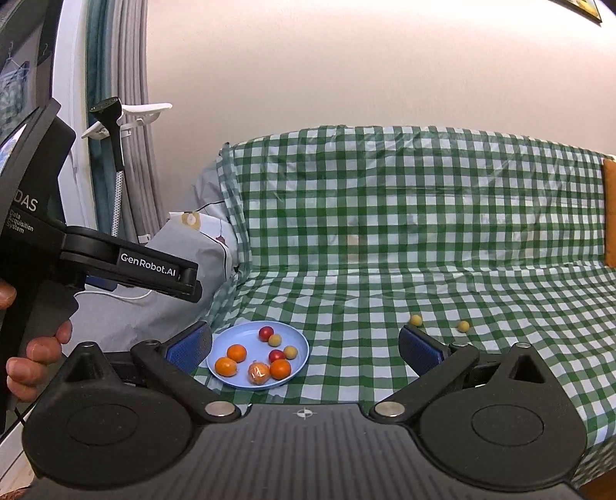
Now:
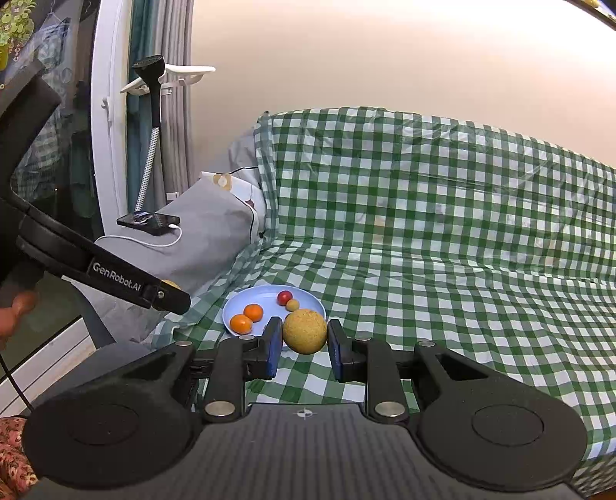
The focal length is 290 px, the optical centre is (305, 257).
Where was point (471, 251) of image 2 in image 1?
[449, 256]
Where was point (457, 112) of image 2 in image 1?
[418, 118]
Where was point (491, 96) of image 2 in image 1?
[451, 96]
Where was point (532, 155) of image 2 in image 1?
[499, 150]
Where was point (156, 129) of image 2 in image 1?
[120, 173]
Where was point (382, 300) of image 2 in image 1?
[365, 322]
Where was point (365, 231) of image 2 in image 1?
[340, 252]
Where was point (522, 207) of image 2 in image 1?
[495, 204]
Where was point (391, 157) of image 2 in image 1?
[356, 174]
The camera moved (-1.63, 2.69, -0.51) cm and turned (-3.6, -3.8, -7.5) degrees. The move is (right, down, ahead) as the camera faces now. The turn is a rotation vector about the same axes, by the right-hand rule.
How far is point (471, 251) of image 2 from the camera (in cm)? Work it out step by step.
Match in image 1: (449, 256)
Lens distortion: too large to triangulate
Depth ~ 77.0 cm
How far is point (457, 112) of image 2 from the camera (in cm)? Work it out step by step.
Match in image 1: (418, 118)
Lens distortion: too large to triangulate
Depth ~ 77.7 cm
